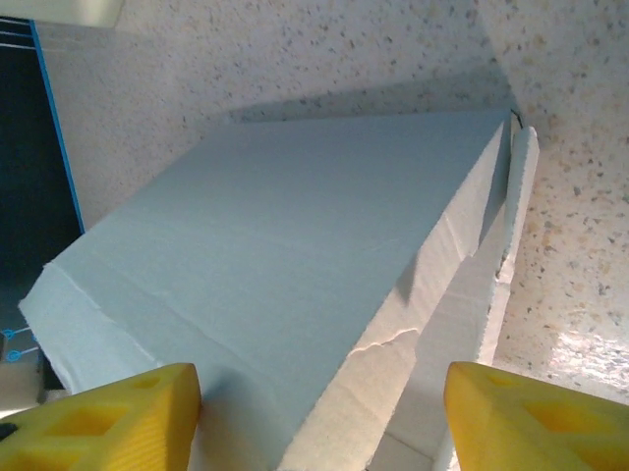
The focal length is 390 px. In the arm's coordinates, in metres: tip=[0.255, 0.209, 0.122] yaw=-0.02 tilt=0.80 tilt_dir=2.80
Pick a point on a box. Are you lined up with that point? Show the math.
Box: at (287, 262)
Where the gripper would land if it went straight down: (321, 382)
Error right in the picture ~ -0.031 m
Error up in the picture ~ 0.019 m
Picture right, in the arm's axes = (cos(yaw), sin(yaw)) = (cos(-0.02), sin(-0.02)) = (1.000, -0.020)
Picture up, in the arm's axes = (-sin(yaw), cos(yaw)) = (0.020, 1.000)
Move = error right * picture right + error up * picture up = -0.031 * (1.000, -0.020) + 0.019 * (0.020, 1.000) = (-0.031, 0.020) m
Goal = tip + move = (0.255, 0.209) + (-0.031, 0.020) = (0.224, 0.229) m
Distance to move = sqrt((-0.031)**2 + 0.020**2) = 0.037 m
Lined up (within 0.02 m)? 0.037 >= 0.02, so no
